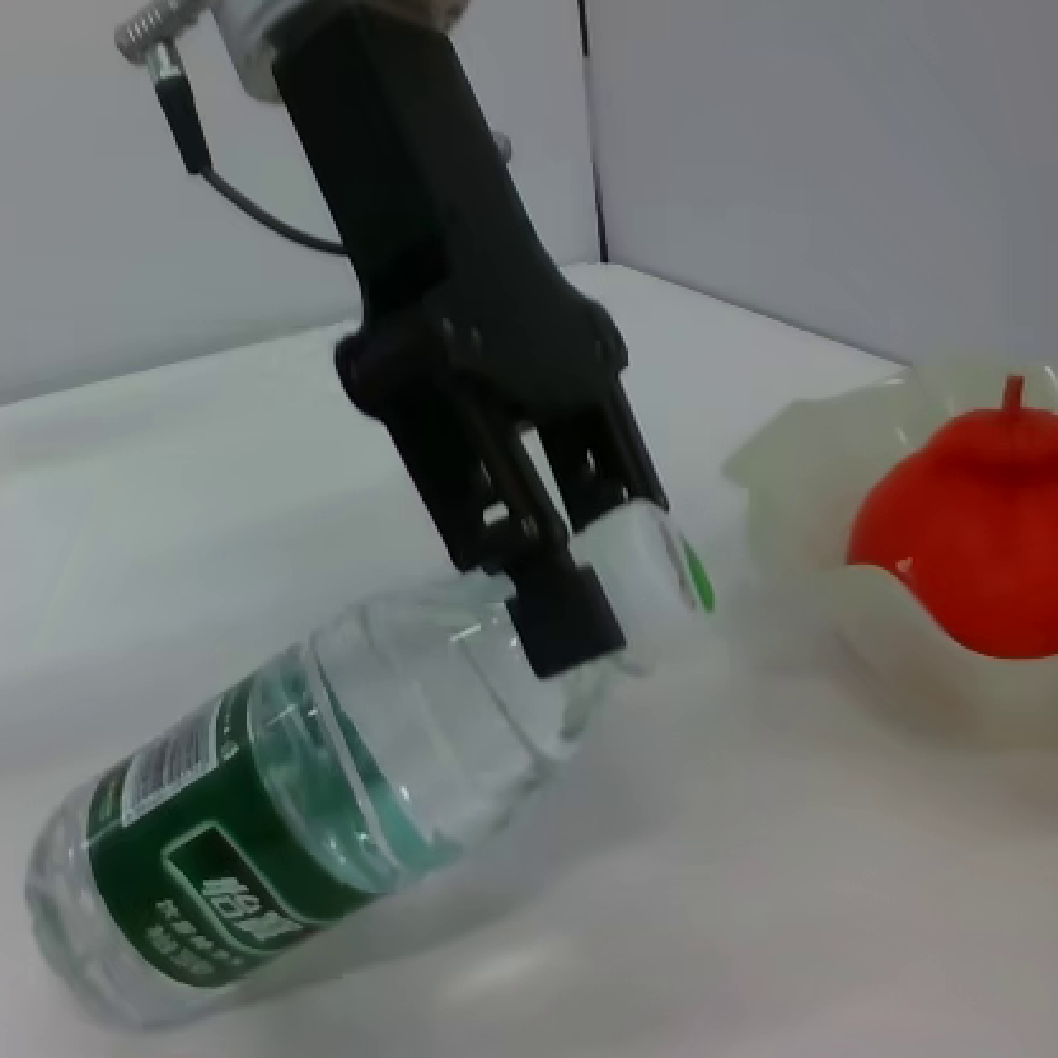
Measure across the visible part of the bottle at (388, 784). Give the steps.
Real size ≈ 5.8 cm
Endpoints: (297, 646), (443, 866)
Size in pixels = √((443 - 297)² + (866 - 646)²) = 264 px
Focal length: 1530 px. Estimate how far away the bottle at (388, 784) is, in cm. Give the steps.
Depth = focal length × real size / size in pixels = 1530 × 5.8 / 264 = 33.6 cm
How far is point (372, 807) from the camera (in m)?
0.332
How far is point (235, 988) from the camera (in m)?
0.396
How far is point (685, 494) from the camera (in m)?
0.645
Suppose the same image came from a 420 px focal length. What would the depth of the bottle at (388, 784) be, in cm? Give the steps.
Depth = focal length × real size / size in pixels = 420 × 5.8 / 264 = 9.2 cm
